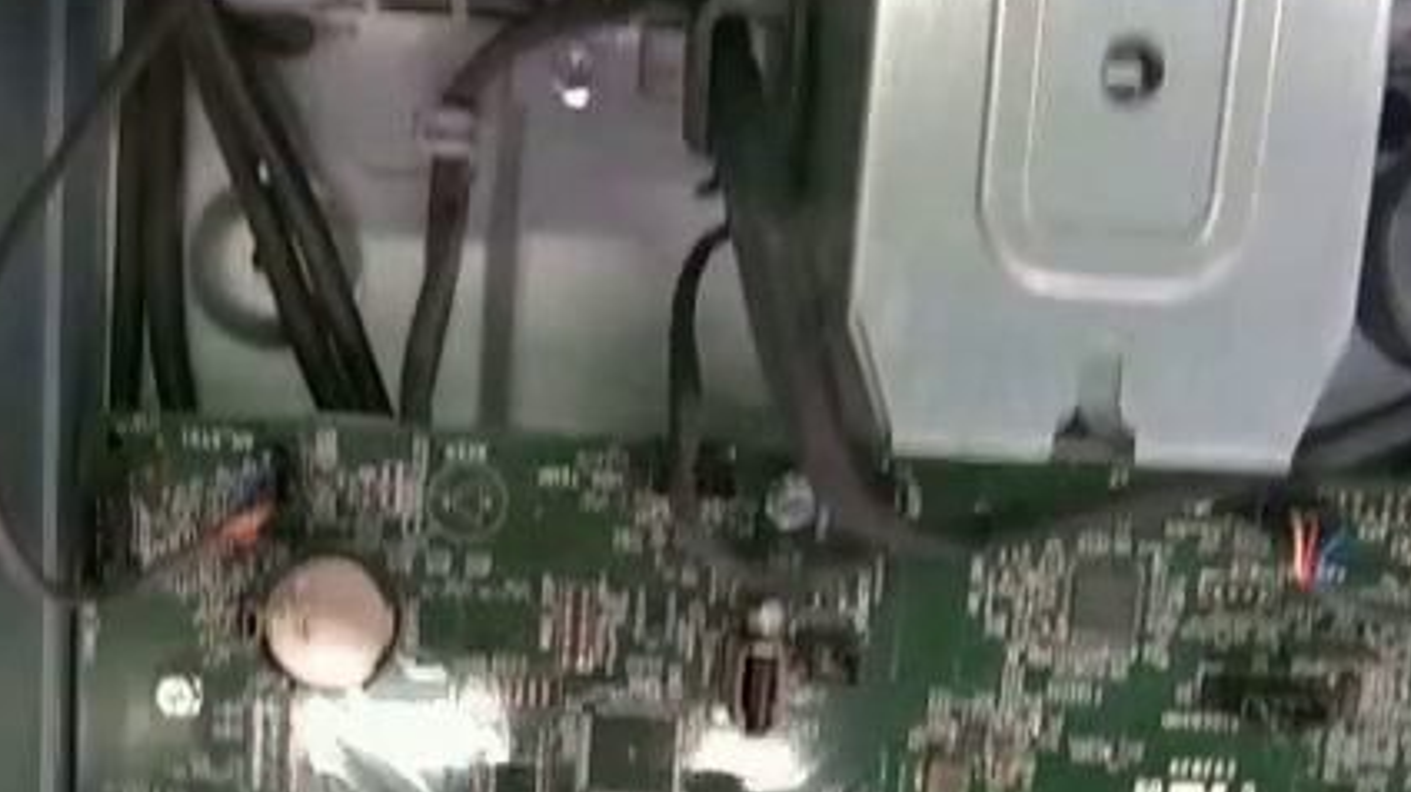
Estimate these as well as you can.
Input: Range to the coin battery at column 331, row 617 (inches)?
Output: The coin battery at column 331, row 617 is at a depth of 8.0 inches.
Input: How much is the width of the coin battery at column 331, row 617 (inches)?
Output: In reality, the coin battery at column 331, row 617 is 0.8 inches wide.
